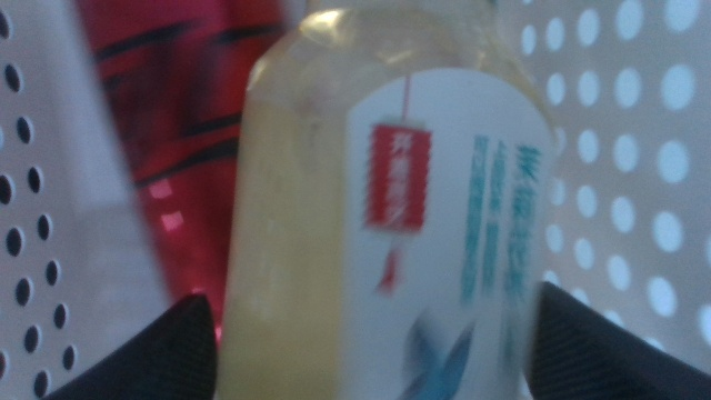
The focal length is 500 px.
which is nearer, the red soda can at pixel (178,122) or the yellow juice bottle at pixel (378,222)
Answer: The yellow juice bottle
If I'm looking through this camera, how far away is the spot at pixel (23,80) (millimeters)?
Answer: 151 mm
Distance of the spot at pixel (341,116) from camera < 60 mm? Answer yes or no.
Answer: No
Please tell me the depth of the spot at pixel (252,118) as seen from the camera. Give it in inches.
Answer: 4.1 in
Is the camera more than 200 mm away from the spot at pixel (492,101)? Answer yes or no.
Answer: No
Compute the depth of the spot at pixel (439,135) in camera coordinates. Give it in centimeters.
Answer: 9.1 cm
